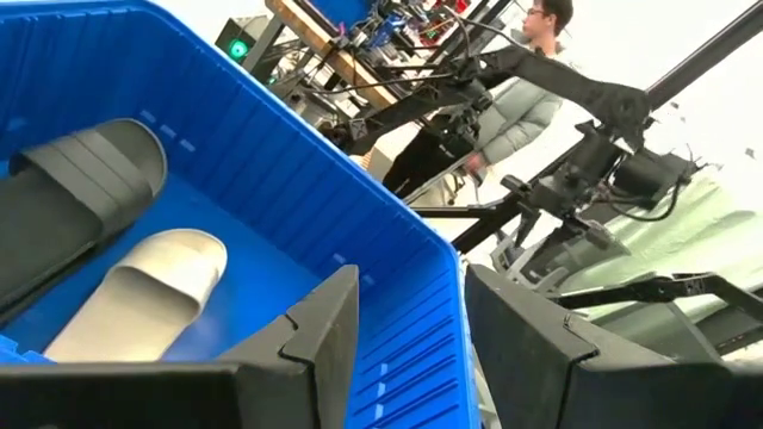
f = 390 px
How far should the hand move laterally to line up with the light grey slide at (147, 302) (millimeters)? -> Left: 258 mm.
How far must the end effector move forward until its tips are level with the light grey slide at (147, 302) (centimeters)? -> Roughly 24.8 cm.
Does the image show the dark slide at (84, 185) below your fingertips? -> No.
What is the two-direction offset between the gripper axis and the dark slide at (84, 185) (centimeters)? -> Left: 28.0 cm, then down: 3.4 cm.
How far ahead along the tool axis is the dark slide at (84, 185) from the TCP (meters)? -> Roughly 0.234 m.
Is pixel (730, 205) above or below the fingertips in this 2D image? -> Above.
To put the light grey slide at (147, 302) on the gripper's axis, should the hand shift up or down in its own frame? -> Down.
